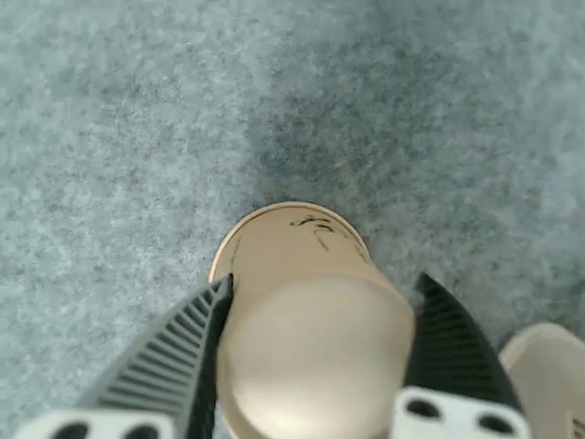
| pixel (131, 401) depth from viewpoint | 3 in. |
